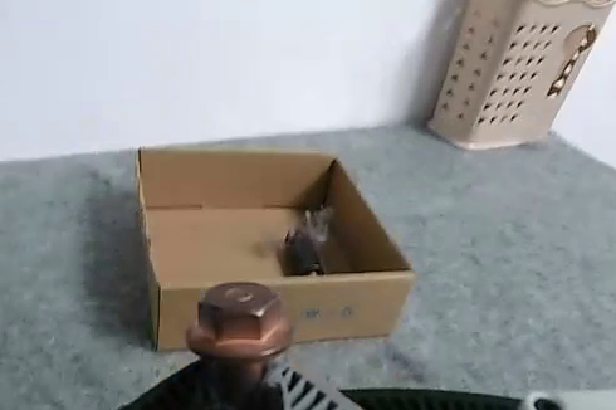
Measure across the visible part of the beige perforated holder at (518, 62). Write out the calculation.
True size: about 13.3 cm
Edge pixels: (457, 38), (578, 75)
Size in the image = sqrt((578 - 457)^2 + (75 - 38)^2) = 127 px
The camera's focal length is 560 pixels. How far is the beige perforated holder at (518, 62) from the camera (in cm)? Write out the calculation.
Distance = focal length * true size / size in the image = 560 * 13.3 / 127 = 58.6 cm
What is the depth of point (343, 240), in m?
0.44
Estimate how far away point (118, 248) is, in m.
0.39
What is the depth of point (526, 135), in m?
0.63
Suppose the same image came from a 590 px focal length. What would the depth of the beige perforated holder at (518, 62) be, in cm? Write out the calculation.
Distance = focal length * true size / size in the image = 590 * 13.3 / 127 = 61.8 cm
